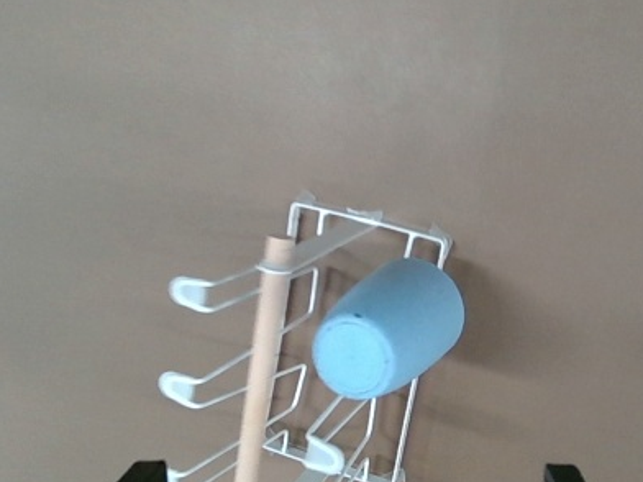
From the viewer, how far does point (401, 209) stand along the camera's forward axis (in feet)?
1.669

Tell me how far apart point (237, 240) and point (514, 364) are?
0.261m

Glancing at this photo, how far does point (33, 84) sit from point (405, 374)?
1.518 ft

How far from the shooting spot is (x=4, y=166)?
0.658 meters

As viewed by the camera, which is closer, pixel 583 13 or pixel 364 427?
pixel 583 13

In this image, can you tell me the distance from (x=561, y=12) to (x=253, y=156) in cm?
27.0

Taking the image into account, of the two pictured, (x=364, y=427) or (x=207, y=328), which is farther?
(x=207, y=328)

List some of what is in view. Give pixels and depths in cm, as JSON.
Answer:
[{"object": "cup", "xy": [386, 328], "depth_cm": 36.1}, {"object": "wooden rod", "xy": [255, 427], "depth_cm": 38.6}]

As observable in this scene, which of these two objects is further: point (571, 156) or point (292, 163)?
point (292, 163)

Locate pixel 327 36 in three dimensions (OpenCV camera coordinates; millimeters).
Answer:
(6, -161, 510)

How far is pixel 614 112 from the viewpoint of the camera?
434 mm

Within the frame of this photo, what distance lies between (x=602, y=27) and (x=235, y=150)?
307 mm

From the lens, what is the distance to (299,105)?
52.9 cm

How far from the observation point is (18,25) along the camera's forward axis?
622mm

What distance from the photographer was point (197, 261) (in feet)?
1.945

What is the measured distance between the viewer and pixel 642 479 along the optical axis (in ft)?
1.532

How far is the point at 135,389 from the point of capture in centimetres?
64.7

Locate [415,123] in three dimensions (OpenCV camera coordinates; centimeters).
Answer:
(7.4, -9.1, 49.3)
